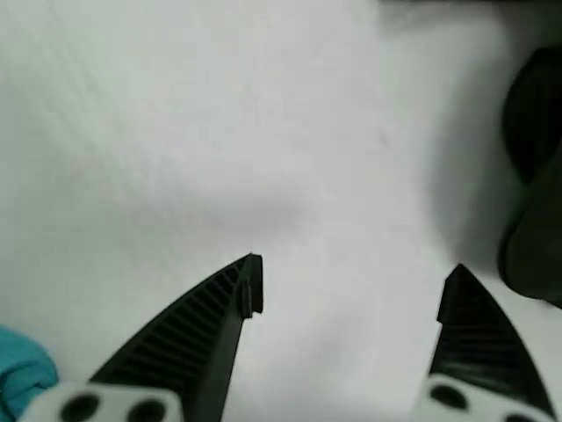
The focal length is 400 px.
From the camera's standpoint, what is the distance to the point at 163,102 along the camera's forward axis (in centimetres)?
19.0

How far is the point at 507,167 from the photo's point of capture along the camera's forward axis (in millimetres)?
175

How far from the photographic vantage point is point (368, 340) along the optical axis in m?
0.202

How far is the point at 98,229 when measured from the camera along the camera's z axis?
211 mm

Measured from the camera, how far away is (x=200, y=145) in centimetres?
19.2

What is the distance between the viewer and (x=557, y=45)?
161 mm

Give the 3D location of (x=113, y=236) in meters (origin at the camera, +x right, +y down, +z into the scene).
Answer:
(-0.089, 0.014, 0.211)

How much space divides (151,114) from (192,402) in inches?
5.87

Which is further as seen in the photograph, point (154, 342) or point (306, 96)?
point (306, 96)

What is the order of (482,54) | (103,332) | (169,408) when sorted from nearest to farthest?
(169,408)
(482,54)
(103,332)

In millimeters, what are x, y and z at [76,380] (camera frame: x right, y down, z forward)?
(-120, 100, 235)

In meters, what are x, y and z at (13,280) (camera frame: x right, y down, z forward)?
(-0.152, 0.039, 0.226)

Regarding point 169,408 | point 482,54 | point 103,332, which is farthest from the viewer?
point 103,332

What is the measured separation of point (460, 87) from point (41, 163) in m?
0.206

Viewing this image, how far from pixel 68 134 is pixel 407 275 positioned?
0.182 m

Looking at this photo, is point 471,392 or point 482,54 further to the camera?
point 482,54

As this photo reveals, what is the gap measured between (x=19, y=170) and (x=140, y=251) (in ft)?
0.248

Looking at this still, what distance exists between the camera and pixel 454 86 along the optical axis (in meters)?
0.171

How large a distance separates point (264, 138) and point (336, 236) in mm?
59

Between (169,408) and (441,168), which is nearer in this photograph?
(169,408)

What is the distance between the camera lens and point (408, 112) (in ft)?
0.576

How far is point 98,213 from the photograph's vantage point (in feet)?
0.685

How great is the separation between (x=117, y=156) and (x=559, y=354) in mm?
236
